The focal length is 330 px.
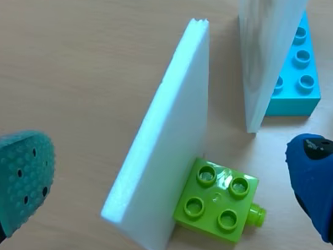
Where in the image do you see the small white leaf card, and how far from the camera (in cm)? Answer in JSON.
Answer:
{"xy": [166, 139], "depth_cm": 9.7}

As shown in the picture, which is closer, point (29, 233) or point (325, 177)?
point (325, 177)

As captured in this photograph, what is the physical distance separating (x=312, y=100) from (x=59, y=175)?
14.5 cm

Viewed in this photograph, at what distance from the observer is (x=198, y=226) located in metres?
0.147

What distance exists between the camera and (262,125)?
0.186m

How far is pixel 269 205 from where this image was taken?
0.544ft

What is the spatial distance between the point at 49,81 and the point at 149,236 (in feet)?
0.460

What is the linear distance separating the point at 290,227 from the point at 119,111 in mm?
117

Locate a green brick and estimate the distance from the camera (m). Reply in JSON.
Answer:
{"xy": [217, 197], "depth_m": 0.152}

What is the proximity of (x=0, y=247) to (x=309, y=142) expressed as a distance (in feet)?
0.537

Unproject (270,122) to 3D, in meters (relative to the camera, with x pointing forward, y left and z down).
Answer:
(0.186, -0.060, -0.002)

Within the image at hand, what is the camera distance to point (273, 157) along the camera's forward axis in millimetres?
177

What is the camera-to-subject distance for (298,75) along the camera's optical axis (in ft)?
0.568

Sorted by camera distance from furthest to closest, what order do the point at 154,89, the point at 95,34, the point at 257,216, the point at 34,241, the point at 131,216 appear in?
the point at 95,34
the point at 154,89
the point at 34,241
the point at 257,216
the point at 131,216

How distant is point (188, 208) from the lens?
151mm

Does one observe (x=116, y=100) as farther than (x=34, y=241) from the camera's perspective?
Yes

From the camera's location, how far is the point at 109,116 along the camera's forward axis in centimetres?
20.3

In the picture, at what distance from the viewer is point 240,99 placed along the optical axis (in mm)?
195

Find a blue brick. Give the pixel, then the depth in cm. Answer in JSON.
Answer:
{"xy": [291, 80], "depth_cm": 17.2}

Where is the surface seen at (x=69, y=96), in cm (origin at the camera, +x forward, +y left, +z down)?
(21.3, 5.9, -1.7)
